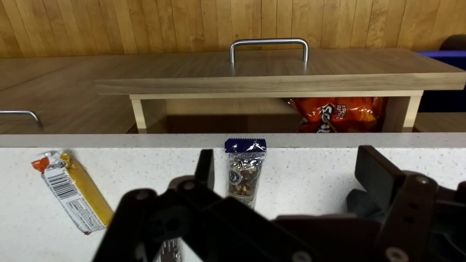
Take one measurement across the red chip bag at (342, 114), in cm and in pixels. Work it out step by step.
Real size ~ 11.8 cm
Edge pixels: (301, 115), (383, 114)
Size in the image = sqrt((383 - 301)**2 + (115 - 114)**2) = 82 px
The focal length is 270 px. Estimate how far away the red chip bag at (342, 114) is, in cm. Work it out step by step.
Depth = focal length * real size / size in the image = 270 * 11.8 / 82 = 38.9 cm
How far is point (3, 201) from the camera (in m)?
0.366
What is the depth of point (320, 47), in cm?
105.5
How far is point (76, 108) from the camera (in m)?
0.526
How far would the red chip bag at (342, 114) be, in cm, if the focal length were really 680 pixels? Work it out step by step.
Depth = focal length * real size / size in the image = 680 * 11.8 / 82 = 97.9 cm
